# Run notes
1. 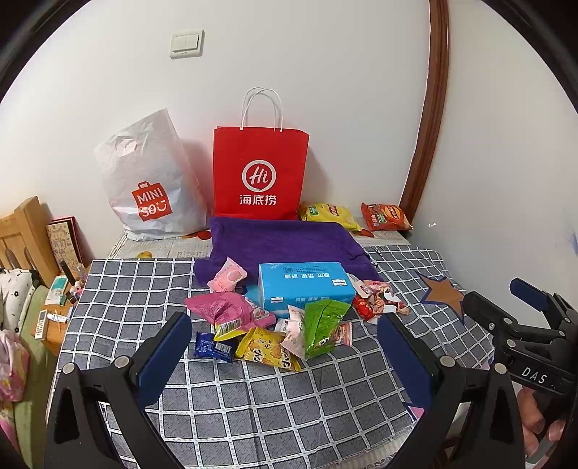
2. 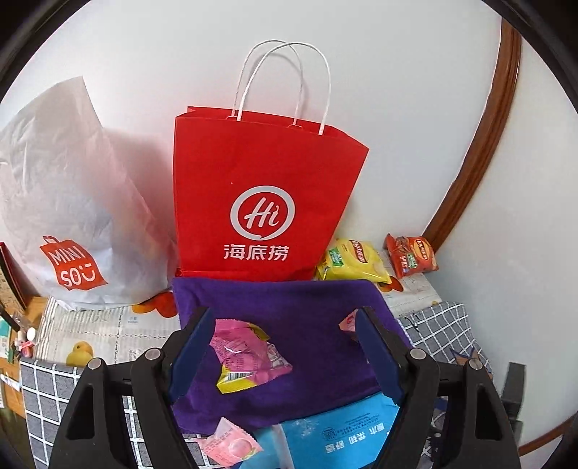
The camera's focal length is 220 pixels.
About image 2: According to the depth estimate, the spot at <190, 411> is 17cm from the camera.
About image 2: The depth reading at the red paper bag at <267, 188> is 26cm.
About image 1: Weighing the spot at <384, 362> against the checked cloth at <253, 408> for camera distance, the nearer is the checked cloth at <253, 408>.
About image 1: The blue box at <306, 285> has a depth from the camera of 36cm.
